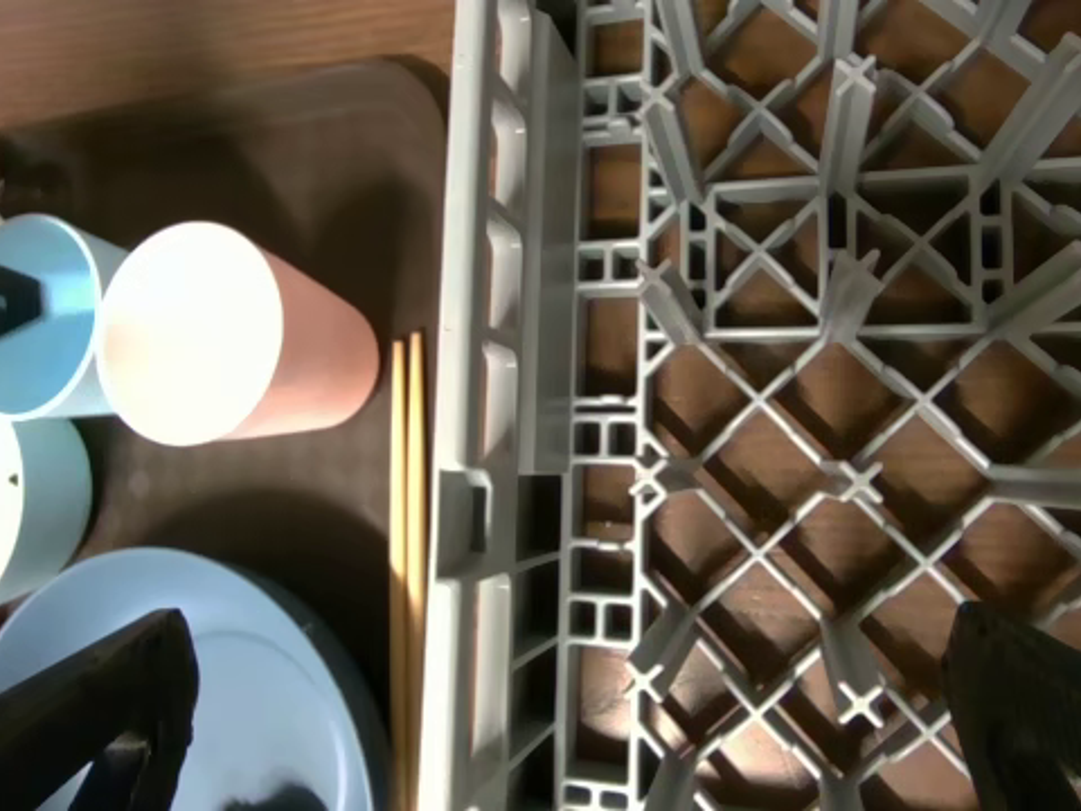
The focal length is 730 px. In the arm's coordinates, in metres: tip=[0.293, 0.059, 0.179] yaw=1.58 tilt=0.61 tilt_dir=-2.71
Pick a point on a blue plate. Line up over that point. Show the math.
Blue plate: at (289, 742)
Going straight down, the gripper lands at: (713, 555)
Offset right in the image ≈ -0.181 m
Offset up in the image ≈ -0.084 m
Image right, in the arm's axes = (cos(yaw), sin(yaw)) = (cos(1.58), sin(1.58)) = (-0.009, 1.000)
Image up, in the arm's axes = (-sin(yaw), cos(yaw)) = (-1.000, -0.009)
Move = offset right * image right + offset up * image up = -0.181 * (-0.009, 1.000) + (-0.084) * (-1.000, -0.009) = (0.086, -0.180) m
New position = tip + move = (0.293, 0.059) + (0.086, -0.180) = (0.379, -0.121) m
Length of the move = sqrt(0.086^2 + (-0.180)^2) = 0.199 m
Lined up before moving (within 0.02 m)? 0.199 >= 0.02, so no
